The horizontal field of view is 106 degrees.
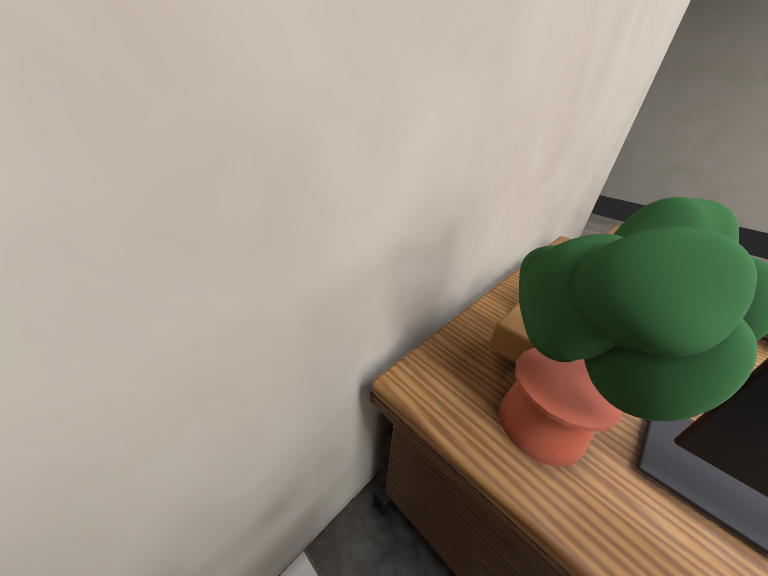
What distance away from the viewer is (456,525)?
2.635ft

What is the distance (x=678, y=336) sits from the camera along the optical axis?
32.9 centimetres

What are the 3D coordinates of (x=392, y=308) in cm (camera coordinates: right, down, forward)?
(2.2, 5.3, 76.2)

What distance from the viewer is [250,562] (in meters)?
0.815

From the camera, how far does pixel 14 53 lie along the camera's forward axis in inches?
8.53

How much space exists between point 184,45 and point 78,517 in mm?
611

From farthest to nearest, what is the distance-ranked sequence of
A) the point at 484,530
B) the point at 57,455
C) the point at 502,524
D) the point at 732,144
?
the point at 732,144, the point at 484,530, the point at 502,524, the point at 57,455

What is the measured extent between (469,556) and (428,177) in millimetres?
1015

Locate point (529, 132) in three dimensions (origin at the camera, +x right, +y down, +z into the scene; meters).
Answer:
(0.439, -0.469, 0.884)

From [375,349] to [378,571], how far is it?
84.3 cm

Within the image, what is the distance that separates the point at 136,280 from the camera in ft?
1.093

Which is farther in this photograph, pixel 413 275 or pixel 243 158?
pixel 413 275

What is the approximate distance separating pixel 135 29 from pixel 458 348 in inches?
32.71

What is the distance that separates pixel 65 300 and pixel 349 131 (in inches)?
15.65

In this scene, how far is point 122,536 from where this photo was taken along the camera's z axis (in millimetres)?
472

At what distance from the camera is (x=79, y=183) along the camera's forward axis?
0.882ft

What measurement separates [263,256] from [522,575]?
2.923ft

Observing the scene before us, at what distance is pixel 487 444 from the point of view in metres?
0.618

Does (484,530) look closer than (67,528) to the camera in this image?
No

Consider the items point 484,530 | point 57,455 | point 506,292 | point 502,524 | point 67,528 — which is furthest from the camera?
point 506,292

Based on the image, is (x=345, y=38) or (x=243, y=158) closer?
(x=243, y=158)

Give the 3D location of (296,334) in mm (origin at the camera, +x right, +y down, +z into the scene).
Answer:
(-165, 88, 554)

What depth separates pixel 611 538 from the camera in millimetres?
496
